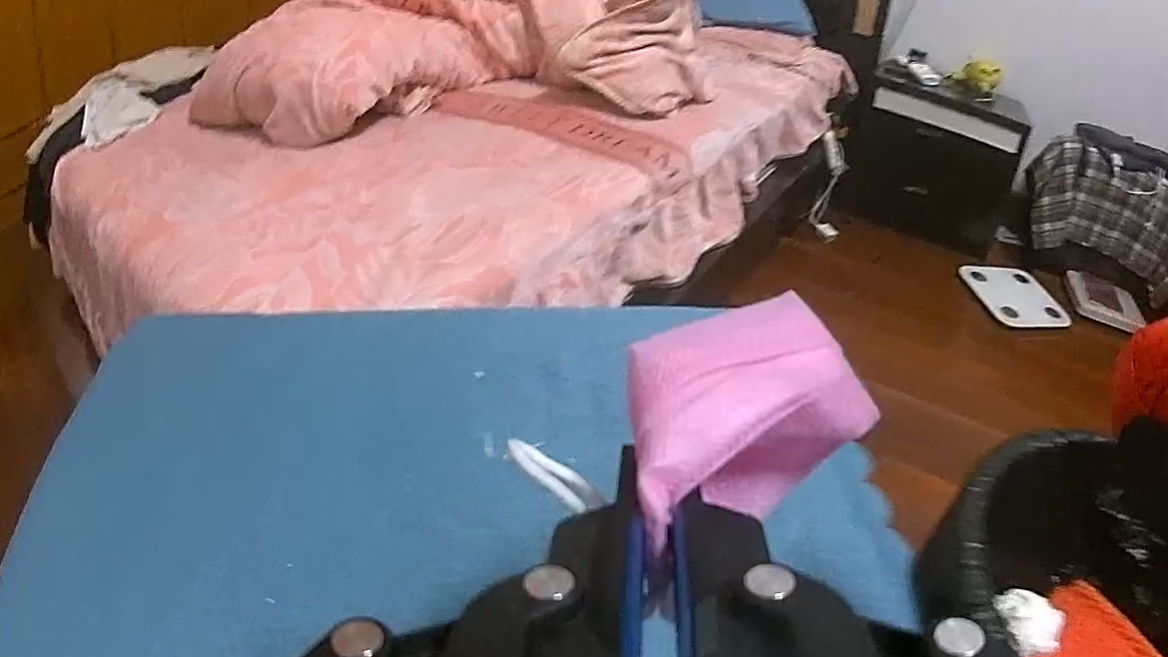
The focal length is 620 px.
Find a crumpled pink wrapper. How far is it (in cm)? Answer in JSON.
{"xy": [738, 411], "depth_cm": 11.7}
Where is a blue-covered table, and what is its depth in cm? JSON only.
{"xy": [303, 511], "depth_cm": 30.3}
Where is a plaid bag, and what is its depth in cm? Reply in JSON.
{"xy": [1112, 202], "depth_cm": 151.2}
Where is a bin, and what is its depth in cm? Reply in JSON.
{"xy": [1002, 511], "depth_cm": 36.1}
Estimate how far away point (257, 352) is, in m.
0.407
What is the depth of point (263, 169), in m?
0.779
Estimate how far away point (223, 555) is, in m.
0.266
